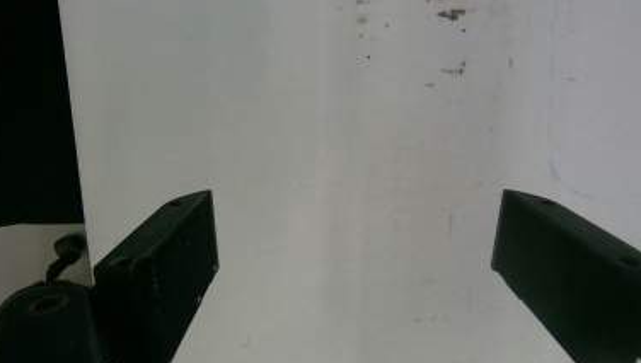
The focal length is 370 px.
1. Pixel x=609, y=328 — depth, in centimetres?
Maybe 6.5 cm.
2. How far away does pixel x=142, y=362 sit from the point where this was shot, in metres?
0.069 m or so.
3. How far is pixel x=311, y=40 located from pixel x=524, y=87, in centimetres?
About 13.5 cm apart.
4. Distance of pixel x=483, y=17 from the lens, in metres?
Looks like 0.225 m.
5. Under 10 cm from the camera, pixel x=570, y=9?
no
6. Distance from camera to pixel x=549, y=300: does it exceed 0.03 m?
yes
